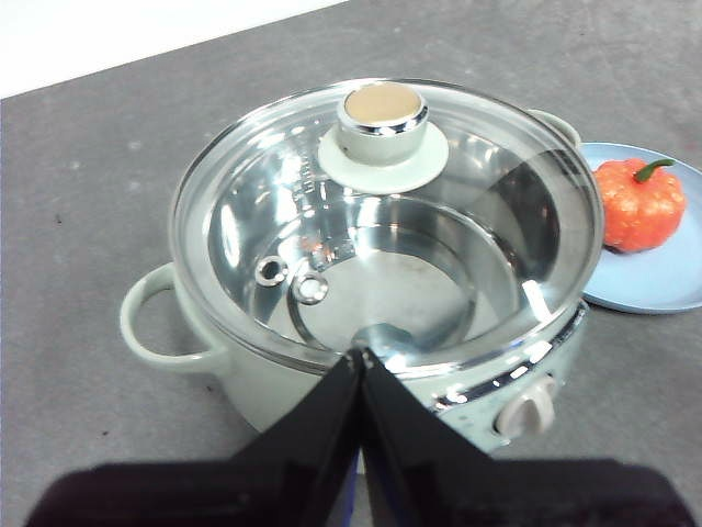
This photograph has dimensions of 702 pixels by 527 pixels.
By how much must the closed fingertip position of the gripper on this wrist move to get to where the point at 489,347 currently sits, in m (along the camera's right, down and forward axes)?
(0.056, 0.009, 0.080)

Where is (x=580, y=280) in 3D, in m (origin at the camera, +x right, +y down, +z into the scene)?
(0.105, 0.008, 0.238)

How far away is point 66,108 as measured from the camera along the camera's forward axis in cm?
62.5

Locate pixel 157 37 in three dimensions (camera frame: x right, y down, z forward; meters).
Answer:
(-0.280, -0.315, 0.696)

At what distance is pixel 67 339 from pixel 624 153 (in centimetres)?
53.0

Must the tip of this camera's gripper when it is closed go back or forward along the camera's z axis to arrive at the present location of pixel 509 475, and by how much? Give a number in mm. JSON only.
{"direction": "back", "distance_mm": 78}

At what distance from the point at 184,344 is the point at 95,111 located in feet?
1.266

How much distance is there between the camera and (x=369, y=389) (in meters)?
0.105

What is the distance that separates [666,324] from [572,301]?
21.2cm

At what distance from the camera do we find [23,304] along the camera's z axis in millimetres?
426

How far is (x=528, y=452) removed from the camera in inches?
12.98

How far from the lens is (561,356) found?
0.232m

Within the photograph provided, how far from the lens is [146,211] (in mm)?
497

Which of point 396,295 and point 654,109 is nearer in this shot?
point 396,295

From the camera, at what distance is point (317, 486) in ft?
0.246

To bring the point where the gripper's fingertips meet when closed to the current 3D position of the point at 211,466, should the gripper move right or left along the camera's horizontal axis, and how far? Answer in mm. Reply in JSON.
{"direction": "left", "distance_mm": 17}

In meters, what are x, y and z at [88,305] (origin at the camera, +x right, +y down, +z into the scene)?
(-0.228, 0.035, 0.422)

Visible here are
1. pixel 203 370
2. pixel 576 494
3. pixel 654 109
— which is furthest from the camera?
pixel 654 109

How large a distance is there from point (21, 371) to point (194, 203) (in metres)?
0.214

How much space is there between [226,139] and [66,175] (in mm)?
312

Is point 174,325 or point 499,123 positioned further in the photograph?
point 174,325

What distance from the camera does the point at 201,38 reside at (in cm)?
72.8

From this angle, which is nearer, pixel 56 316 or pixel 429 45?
pixel 56 316

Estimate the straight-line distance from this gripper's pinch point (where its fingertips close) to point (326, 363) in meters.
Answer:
0.085

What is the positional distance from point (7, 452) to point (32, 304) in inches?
5.21

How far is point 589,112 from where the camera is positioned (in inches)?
22.21

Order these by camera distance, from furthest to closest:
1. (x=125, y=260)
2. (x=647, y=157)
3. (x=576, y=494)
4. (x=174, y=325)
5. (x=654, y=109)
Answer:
1. (x=654, y=109)
2. (x=647, y=157)
3. (x=125, y=260)
4. (x=174, y=325)
5. (x=576, y=494)
